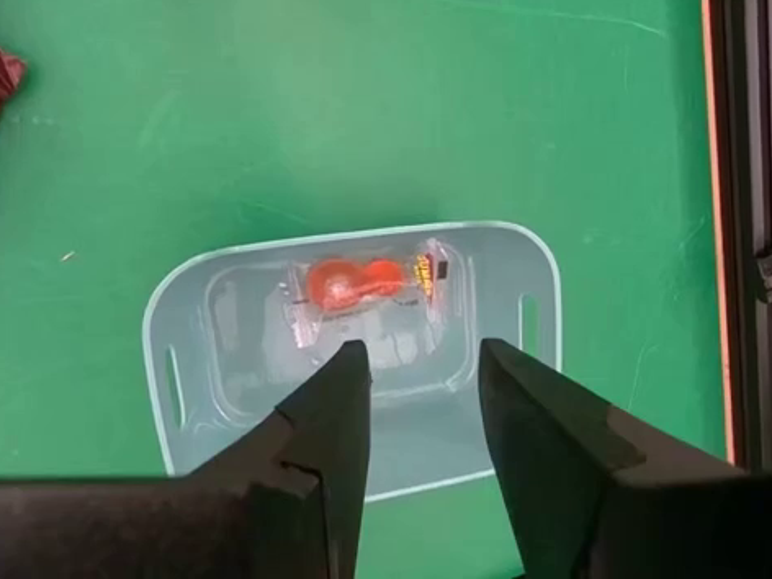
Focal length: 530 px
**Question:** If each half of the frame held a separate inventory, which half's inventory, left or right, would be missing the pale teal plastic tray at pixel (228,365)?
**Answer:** right

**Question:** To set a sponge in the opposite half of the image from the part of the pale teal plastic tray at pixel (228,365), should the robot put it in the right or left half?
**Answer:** right

